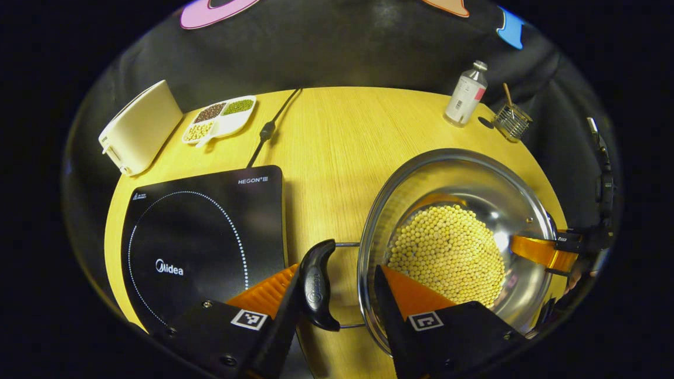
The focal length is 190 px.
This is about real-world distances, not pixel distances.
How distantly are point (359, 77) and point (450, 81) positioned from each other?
0.262 meters

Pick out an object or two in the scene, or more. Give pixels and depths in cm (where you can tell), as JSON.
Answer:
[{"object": "pale wood-grain tabletop", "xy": [330, 147], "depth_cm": 26.5}, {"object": "induction cooktop", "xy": [200, 234], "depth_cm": 13.8}, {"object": "cream toaster", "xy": [136, 127]}]

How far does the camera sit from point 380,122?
307 millimetres

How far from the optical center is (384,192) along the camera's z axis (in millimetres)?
142

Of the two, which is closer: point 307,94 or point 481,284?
point 481,284

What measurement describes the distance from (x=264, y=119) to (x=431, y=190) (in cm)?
30.1

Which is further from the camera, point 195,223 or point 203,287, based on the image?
point 195,223

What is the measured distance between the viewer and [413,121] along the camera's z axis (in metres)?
0.317

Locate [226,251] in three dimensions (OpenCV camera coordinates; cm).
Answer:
(-9.5, 5.9, 13.2)

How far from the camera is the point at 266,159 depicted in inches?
9.84

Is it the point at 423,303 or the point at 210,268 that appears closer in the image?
the point at 423,303

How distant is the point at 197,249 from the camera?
0.426ft

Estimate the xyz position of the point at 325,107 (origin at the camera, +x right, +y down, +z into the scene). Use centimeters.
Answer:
(-2.2, -18.0, 33.0)

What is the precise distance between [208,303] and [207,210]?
11.8cm

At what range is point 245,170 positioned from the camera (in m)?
0.181

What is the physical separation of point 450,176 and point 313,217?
0.157 m

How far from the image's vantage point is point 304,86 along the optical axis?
0.391 m

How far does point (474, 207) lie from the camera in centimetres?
18.4
